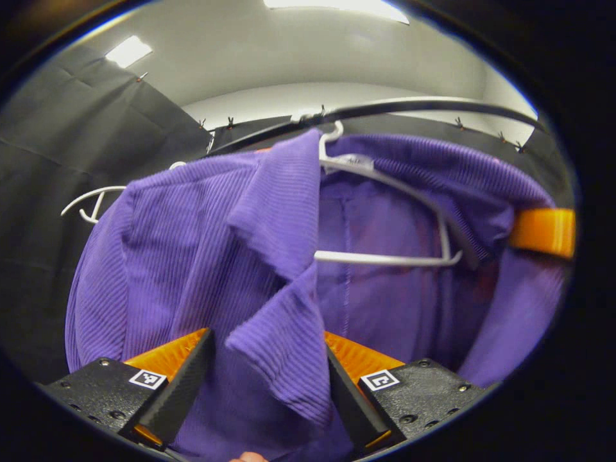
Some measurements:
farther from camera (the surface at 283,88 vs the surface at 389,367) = The surface at 283,88
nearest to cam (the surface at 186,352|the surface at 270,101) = The surface at 186,352
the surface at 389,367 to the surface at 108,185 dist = 86.8 cm
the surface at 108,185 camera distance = 44.9 cm
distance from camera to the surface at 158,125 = 64.1 cm
